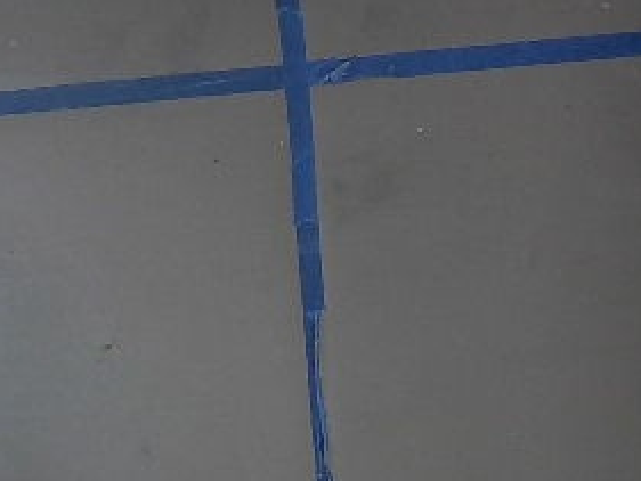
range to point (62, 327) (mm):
467
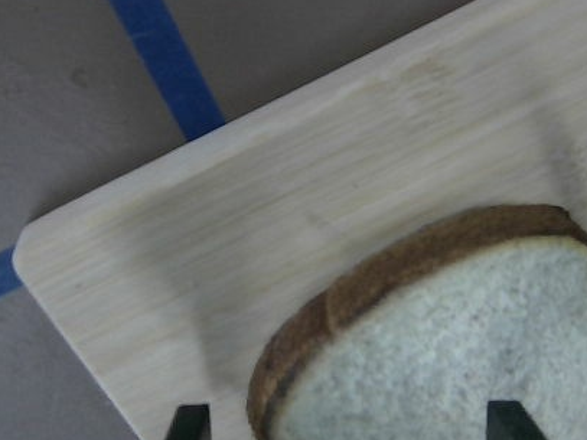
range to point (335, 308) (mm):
151
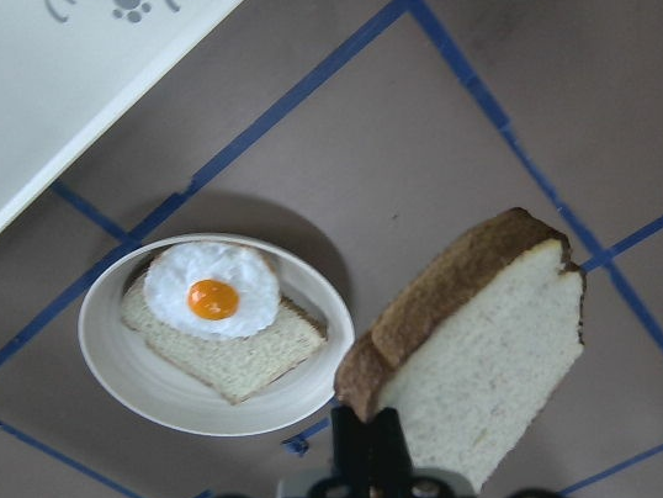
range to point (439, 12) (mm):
321
